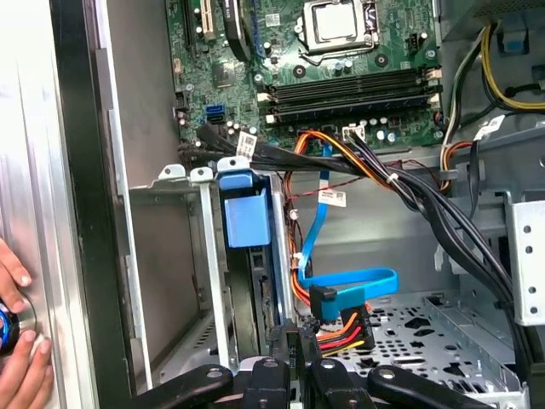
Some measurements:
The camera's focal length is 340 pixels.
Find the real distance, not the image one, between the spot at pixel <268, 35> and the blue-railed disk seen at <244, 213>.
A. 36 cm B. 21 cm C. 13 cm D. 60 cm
B
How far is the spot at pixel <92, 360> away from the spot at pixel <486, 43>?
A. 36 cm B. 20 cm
A
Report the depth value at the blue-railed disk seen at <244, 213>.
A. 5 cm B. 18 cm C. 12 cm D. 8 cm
B
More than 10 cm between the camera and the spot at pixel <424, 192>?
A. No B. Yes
B
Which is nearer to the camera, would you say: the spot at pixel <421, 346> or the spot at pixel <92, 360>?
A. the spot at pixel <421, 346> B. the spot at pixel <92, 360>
B
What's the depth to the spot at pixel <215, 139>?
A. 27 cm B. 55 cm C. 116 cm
A
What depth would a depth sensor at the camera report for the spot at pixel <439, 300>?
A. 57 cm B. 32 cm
B
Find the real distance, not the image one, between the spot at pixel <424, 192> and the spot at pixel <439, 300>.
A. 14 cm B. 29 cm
A
